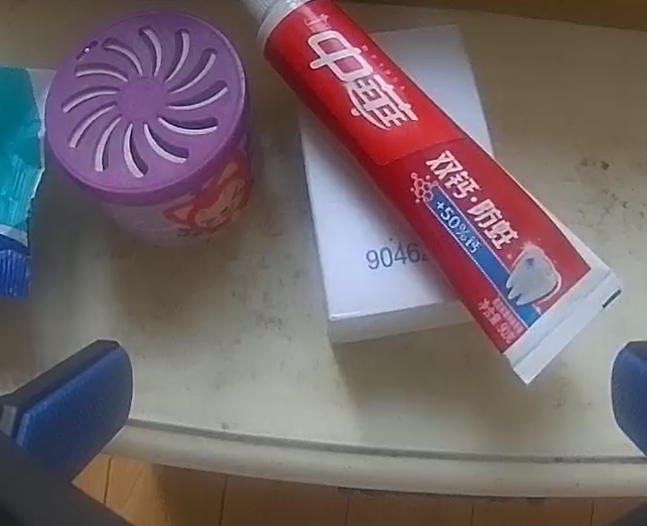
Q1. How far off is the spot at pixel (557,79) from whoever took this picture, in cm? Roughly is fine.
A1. 30 centimetres

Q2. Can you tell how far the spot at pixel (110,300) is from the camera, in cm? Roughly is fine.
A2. 29 centimetres

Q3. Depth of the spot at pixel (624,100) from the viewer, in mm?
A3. 297 millimetres

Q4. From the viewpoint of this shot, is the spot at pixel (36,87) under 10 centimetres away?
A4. No

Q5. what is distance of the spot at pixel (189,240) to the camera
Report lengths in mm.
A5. 292 millimetres

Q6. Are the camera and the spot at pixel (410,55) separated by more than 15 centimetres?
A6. Yes

